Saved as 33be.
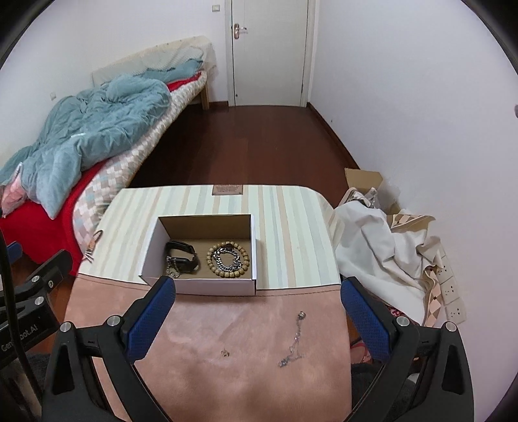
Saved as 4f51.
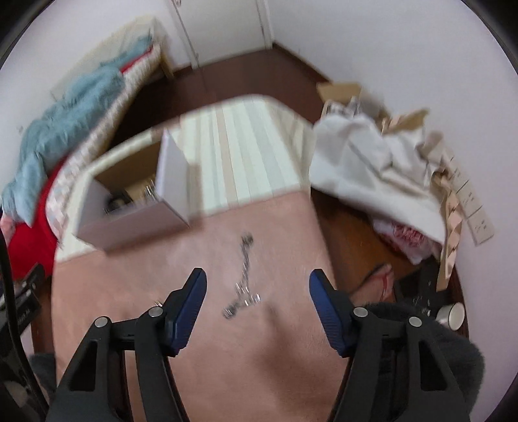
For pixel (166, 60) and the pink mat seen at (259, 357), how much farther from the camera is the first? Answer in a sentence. The additional distance from the camera to pixel (166, 60), beyond the pink mat seen at (259, 357), is 132.7 centimetres.
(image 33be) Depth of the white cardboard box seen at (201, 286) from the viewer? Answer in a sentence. The camera is separated from the white cardboard box seen at (201, 286) by 28.0 centimetres.
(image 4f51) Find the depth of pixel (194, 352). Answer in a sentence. The camera is separated from pixel (194, 352) by 18.4 centimetres.
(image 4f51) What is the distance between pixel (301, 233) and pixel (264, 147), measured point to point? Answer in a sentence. The distance separating pixel (301, 233) and pixel (264, 147) is roughly 14.9 centimetres.
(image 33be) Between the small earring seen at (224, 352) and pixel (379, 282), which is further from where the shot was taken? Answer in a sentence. Between pixel (379, 282) and the small earring seen at (224, 352), the more distant from the lens is pixel (379, 282).
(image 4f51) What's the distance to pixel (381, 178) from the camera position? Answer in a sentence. Pixel (381, 178) is at a depth of 50.7 centimetres.
